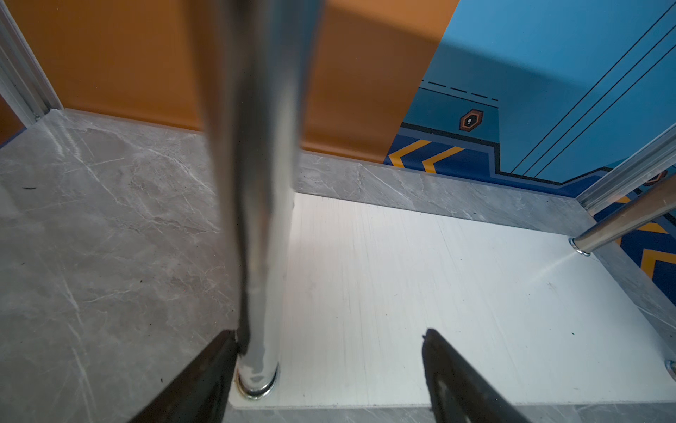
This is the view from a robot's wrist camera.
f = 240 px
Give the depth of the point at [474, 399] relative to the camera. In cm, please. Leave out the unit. 6.6
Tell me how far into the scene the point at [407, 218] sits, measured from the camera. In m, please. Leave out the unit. 0.317
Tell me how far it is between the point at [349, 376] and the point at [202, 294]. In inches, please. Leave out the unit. 6.9
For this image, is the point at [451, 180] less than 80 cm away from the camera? yes
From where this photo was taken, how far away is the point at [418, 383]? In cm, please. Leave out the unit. 19.8
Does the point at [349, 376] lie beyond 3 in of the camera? yes
